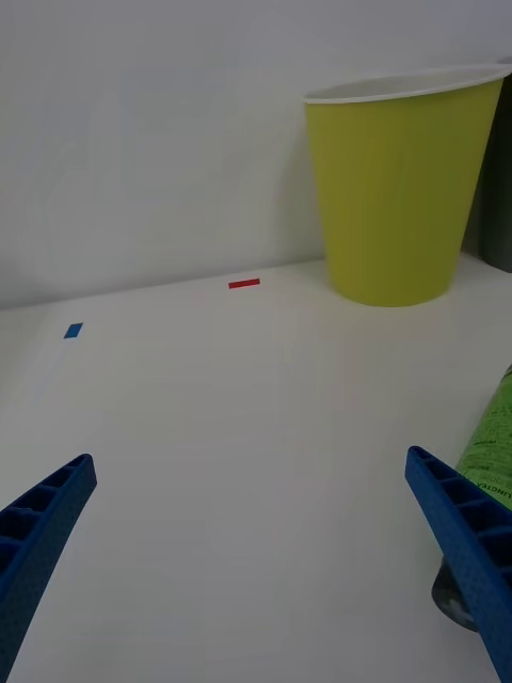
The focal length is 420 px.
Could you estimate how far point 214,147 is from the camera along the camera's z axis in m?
0.552

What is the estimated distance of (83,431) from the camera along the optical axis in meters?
0.404

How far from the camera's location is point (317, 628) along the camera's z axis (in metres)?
0.239

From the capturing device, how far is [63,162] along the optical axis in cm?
55.3

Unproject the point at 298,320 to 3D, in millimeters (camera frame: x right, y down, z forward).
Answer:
(54, -29, 518)

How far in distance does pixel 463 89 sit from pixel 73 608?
50.3 centimetres

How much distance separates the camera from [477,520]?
10.6 cm

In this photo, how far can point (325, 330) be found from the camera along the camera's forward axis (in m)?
0.492

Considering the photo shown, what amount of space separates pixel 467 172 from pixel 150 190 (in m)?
0.395

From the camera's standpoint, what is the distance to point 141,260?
0.638m

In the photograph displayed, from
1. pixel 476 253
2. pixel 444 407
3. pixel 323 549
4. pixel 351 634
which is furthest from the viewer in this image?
pixel 476 253

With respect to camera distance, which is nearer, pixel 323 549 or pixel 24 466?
pixel 323 549

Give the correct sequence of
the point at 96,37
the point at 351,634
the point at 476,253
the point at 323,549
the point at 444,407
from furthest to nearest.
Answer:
the point at 476,253 → the point at 96,37 → the point at 444,407 → the point at 323,549 → the point at 351,634

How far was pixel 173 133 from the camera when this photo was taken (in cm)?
54.0

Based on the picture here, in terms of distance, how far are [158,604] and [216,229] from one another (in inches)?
19.13

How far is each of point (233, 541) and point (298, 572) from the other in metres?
0.049

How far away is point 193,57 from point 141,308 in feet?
1.066

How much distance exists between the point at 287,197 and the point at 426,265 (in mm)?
223

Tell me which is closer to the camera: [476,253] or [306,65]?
[306,65]

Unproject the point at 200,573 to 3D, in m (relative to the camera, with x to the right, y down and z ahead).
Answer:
(-0.036, 0.151, 0.274)

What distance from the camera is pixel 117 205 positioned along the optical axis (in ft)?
1.932

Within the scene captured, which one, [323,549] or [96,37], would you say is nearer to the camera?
[323,549]

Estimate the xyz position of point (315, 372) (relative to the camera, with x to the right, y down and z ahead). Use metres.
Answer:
(0.062, 0.030, 0.429)
